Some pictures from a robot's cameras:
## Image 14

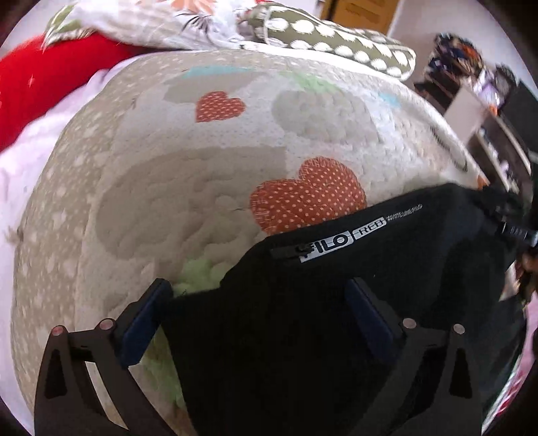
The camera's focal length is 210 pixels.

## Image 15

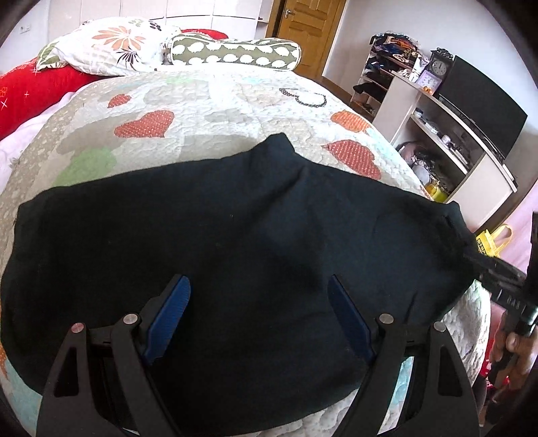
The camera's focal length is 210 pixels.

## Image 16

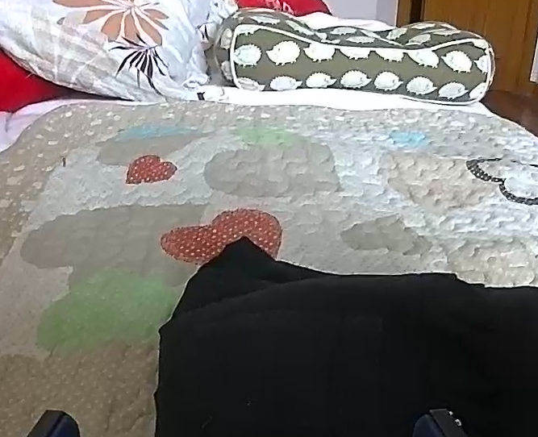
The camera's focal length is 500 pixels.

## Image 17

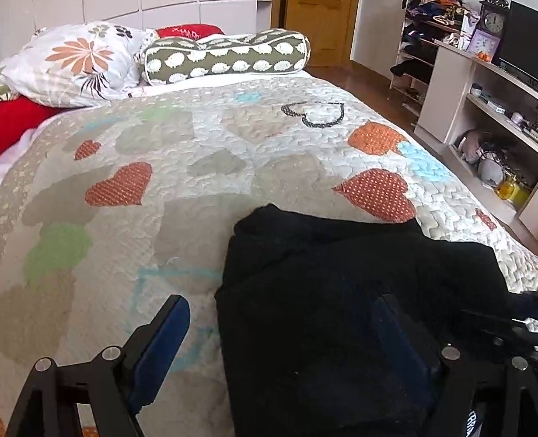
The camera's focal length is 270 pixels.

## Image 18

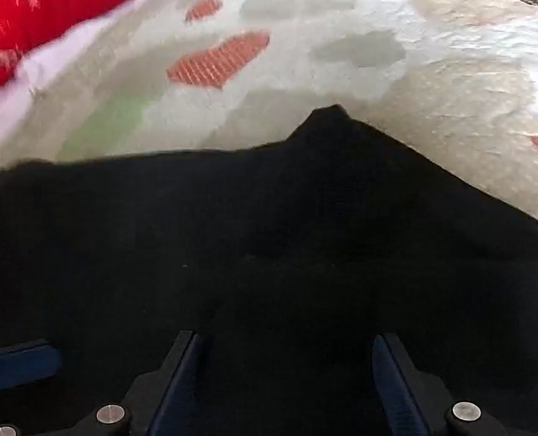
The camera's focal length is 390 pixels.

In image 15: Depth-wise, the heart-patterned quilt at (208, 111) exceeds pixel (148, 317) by 8.5 inches.
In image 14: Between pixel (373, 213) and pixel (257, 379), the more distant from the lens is pixel (373, 213).
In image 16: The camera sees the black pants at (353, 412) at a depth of 7.4 inches.
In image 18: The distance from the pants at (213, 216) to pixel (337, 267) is 2.4 inches.
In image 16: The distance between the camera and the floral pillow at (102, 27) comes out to 24.3 inches.
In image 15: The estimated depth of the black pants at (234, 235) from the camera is 5.6 inches.
